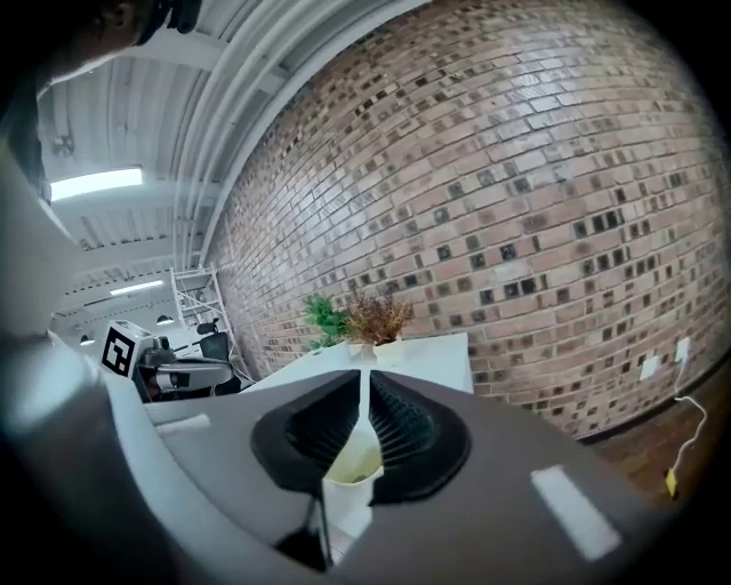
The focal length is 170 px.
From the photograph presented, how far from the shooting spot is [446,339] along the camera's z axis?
1.823 feet

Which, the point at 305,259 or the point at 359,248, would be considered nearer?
the point at 359,248

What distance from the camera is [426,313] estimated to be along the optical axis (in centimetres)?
61.4

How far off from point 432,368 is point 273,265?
1.114 meters

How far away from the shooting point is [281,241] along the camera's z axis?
0.991 meters

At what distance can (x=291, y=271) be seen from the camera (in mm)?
987

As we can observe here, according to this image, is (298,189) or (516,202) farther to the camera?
(298,189)

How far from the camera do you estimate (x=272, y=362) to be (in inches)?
57.52

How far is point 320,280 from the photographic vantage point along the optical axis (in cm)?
86.9

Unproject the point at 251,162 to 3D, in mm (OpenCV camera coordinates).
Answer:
(-938, -1028, 1063)

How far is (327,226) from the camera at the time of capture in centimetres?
77.6

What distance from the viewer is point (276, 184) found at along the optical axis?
3.033 ft

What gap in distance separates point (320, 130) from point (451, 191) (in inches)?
28.94

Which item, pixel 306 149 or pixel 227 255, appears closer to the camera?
pixel 306 149

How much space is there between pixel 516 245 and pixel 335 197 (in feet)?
2.374

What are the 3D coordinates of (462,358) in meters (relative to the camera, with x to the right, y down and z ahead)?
(0.262, 0.192, 0.422)

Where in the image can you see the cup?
(352, 466)

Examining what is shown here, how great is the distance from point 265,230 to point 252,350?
1425mm
